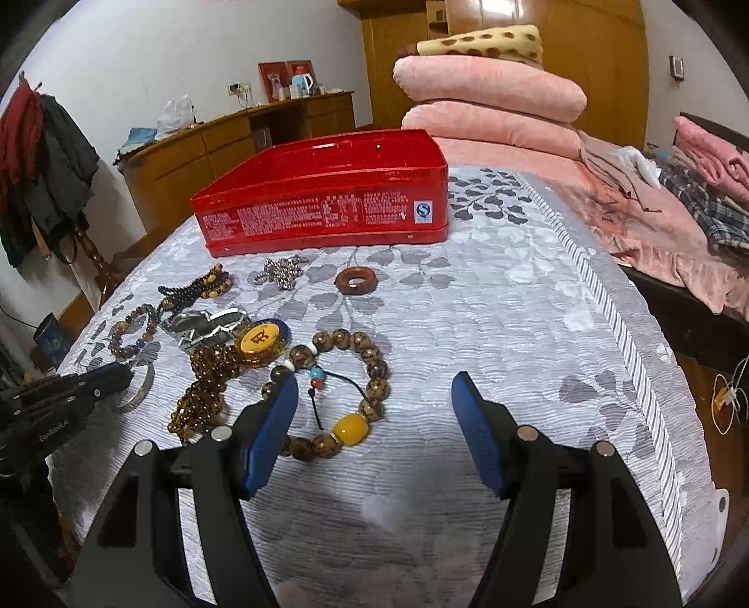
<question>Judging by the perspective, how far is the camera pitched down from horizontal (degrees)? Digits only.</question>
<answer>42</answer>
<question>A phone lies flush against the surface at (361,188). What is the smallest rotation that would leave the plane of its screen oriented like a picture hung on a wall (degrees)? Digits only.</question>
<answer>2</answer>
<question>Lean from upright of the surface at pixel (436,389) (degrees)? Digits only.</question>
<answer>90</answer>
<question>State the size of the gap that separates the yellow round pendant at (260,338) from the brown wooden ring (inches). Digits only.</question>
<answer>2</answer>
